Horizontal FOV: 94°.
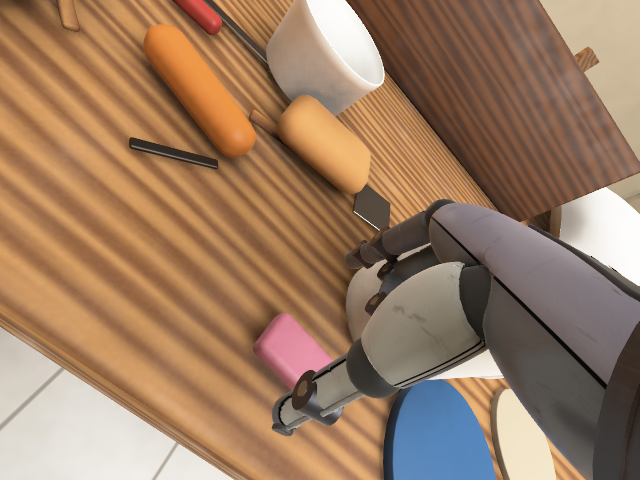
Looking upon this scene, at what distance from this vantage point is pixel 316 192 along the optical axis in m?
0.242

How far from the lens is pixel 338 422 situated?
0.171 m

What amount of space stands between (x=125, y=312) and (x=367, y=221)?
0.191m

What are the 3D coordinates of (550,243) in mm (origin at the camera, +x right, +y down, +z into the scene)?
(55, 1, 72)

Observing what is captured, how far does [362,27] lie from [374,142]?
0.358ft

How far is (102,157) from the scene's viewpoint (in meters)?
0.150

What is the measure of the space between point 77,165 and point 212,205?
0.064 m

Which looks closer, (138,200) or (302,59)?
(138,200)

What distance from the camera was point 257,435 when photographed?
5.58 inches

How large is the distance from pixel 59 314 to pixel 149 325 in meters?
0.032

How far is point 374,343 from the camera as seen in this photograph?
0.281 feet

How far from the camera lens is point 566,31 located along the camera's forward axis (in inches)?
85.32

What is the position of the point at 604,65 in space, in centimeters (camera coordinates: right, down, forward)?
(208.1, -127.6, 220.2)

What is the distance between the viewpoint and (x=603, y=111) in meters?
0.394

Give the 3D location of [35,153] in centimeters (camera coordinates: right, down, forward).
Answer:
(-12.5, -3.8, 13.2)

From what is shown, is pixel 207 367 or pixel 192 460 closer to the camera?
pixel 207 367

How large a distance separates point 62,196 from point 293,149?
142 mm

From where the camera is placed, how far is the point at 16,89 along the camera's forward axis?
138 mm

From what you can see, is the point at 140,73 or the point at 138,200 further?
the point at 140,73

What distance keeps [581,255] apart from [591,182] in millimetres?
524

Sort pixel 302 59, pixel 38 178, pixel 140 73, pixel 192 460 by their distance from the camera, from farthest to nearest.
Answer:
pixel 192 460
pixel 302 59
pixel 140 73
pixel 38 178

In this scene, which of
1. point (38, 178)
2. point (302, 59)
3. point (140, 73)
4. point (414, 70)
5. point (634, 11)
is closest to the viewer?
point (38, 178)

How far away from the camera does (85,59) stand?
0.542ft
